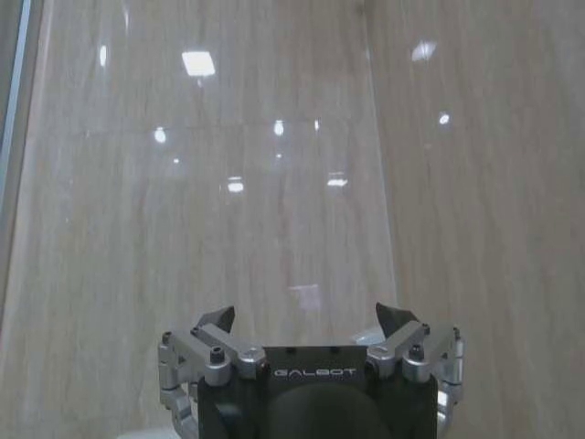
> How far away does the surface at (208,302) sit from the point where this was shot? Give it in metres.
about 0.699 metres
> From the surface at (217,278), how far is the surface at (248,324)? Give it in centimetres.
about 11.0 centimetres
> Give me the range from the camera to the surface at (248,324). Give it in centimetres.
about 69.2 centimetres
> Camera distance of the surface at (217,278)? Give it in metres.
about 0.705 metres
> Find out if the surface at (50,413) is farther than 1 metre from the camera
no
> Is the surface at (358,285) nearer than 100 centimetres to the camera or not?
yes
